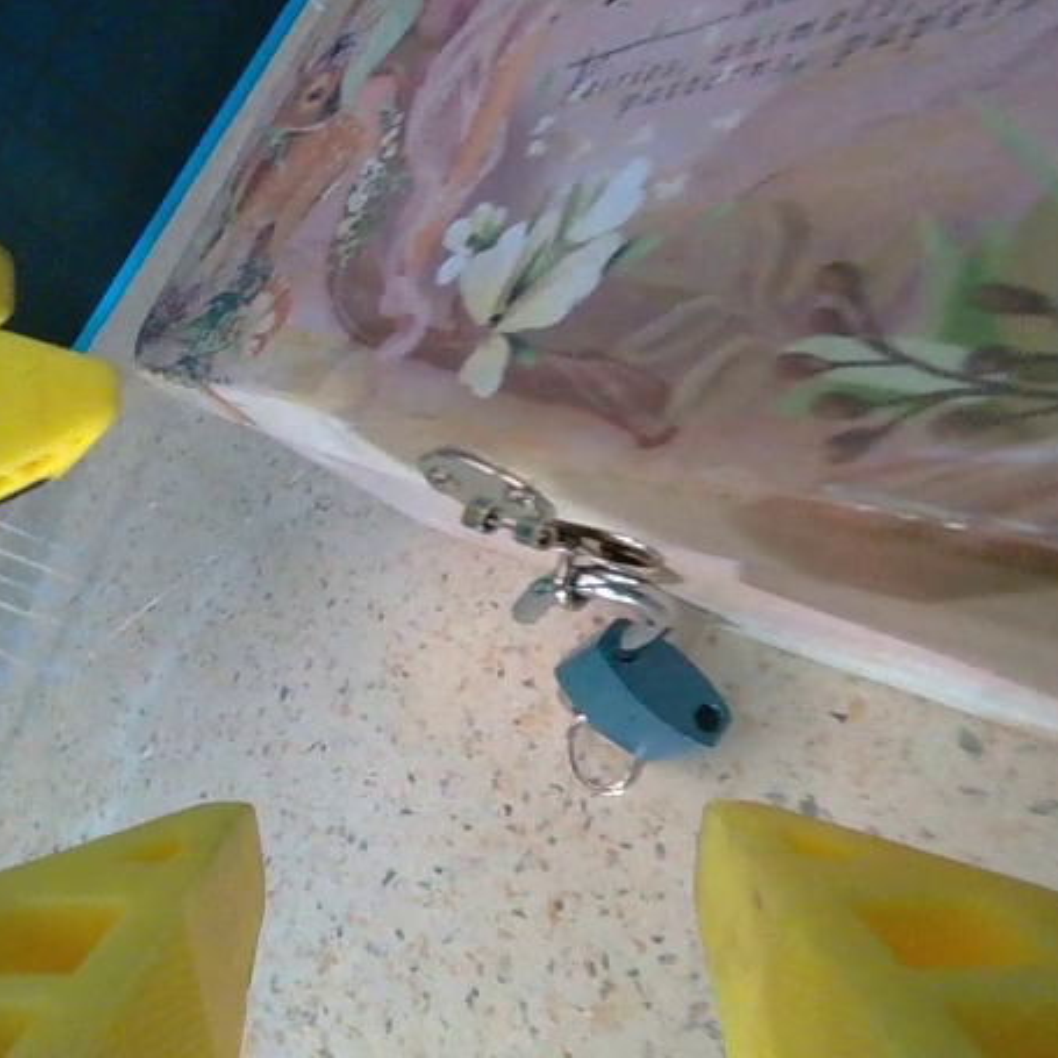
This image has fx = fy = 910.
1. The small blue padlock is how far from the camera? Round it.
15 cm.
2. How about the small blue padlock, does it exceed 1 cm across? (Y/N)
Y.
